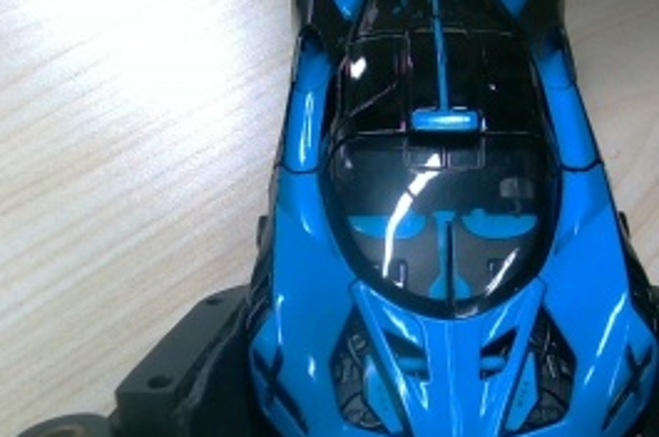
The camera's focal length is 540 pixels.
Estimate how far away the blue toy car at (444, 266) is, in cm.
8.3
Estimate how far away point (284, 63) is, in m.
0.15
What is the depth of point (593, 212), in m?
0.09
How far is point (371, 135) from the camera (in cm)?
8.7
